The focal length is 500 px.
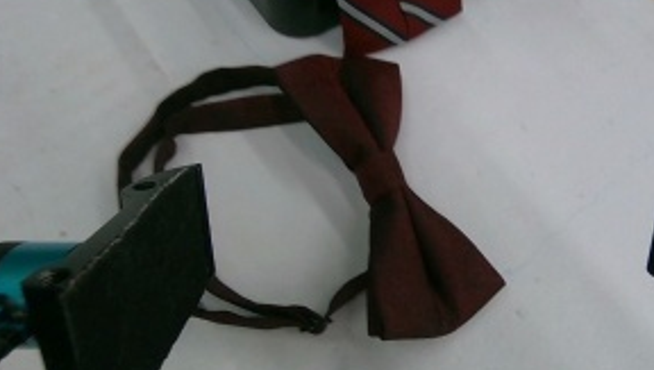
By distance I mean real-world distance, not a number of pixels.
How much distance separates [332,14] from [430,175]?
0.285 ft

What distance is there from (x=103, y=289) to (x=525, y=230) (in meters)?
0.17

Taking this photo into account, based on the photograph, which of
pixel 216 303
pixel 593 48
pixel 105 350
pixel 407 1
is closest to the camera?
pixel 105 350

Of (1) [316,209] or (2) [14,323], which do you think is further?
(1) [316,209]

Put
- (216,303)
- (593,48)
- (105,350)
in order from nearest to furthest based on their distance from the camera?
(105,350)
(216,303)
(593,48)

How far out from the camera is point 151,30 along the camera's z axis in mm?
231

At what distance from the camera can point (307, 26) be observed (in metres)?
0.22

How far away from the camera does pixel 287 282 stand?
0.19 m

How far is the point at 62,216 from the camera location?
7.71 inches

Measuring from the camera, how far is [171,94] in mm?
203

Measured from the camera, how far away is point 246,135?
0.21 metres

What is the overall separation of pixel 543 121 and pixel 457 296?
0.10 m

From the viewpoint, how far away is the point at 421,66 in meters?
0.23

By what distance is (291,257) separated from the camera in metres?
0.19

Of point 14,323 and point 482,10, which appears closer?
point 14,323

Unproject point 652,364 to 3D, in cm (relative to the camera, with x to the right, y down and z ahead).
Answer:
(12.5, 6.9, 18.0)

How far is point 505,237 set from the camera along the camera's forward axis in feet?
0.65

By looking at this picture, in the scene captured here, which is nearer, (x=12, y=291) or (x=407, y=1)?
(x=12, y=291)

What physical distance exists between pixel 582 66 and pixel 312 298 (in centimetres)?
17.3

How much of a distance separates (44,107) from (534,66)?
22.0 centimetres

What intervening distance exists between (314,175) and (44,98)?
117mm

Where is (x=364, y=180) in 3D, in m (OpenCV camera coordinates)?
(0.015, -0.002, 0.189)

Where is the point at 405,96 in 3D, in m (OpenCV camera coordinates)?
(0.036, -0.041, 0.223)
